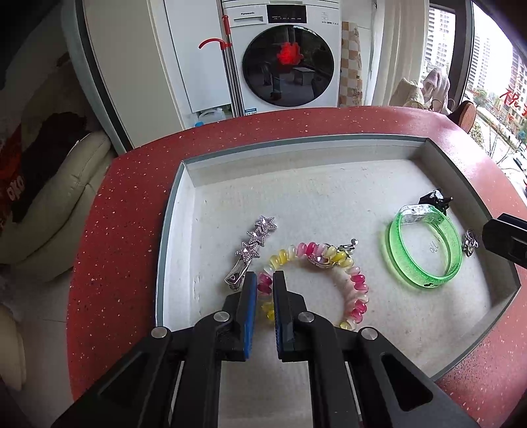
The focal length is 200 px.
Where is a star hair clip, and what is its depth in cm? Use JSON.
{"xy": [264, 226], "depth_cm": 15.7}
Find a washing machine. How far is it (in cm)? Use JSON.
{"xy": [299, 57], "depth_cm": 77.1}
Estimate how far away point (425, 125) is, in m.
0.266
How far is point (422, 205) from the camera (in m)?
0.140
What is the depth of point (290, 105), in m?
1.012
